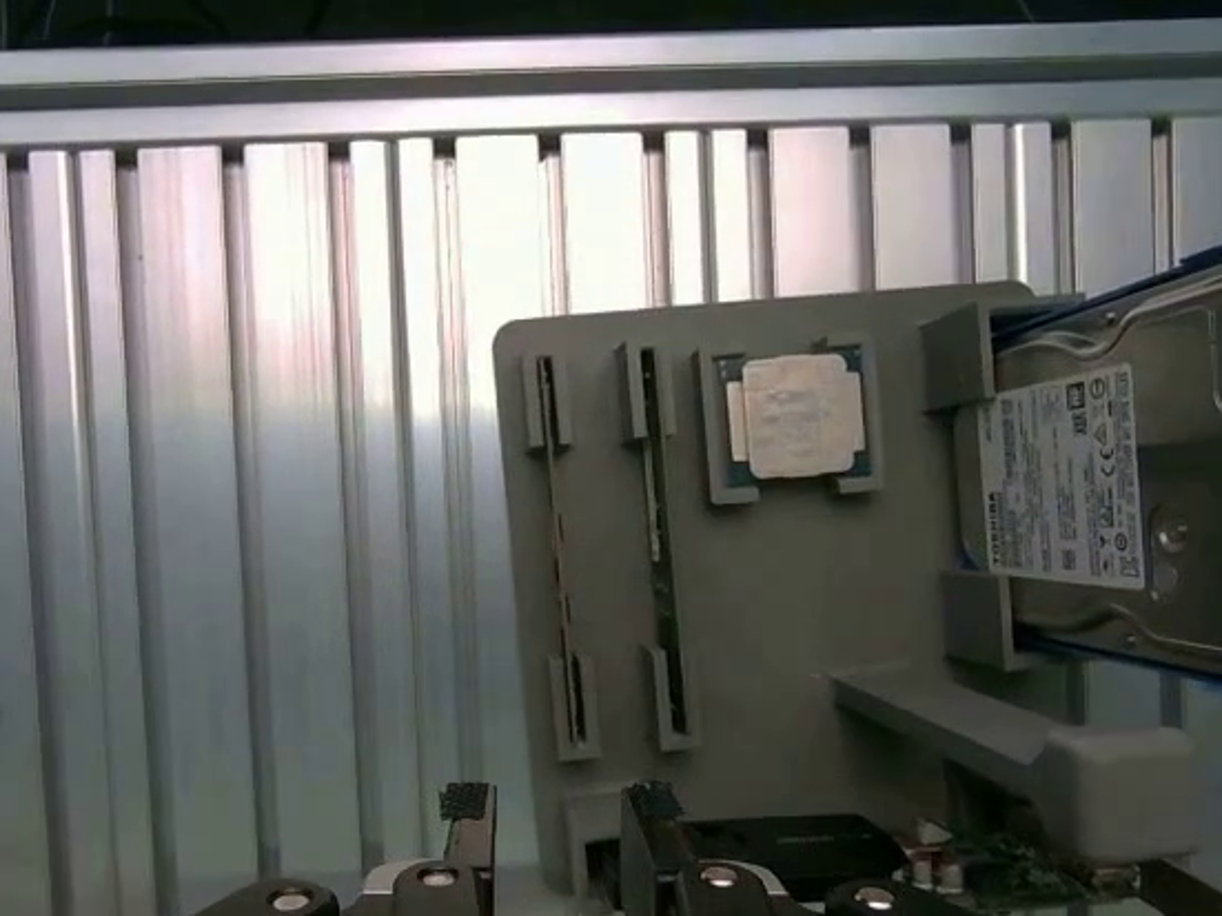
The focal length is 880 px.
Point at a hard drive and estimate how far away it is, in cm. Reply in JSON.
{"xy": [1103, 475], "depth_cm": 24.5}
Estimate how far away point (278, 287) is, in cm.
32.9
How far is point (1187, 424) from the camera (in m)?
0.215
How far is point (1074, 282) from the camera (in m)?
0.337
